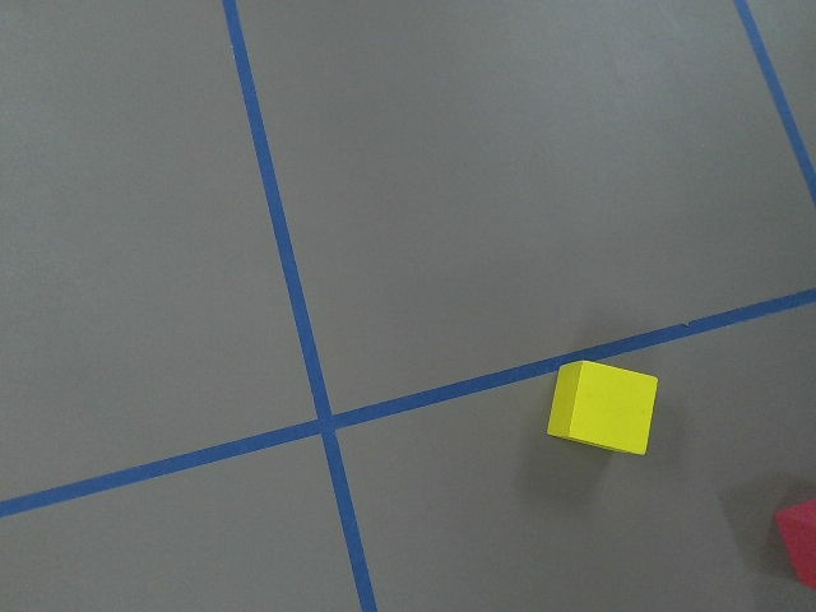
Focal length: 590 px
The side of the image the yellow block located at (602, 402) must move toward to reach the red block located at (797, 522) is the right.
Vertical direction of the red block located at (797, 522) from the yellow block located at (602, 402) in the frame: down
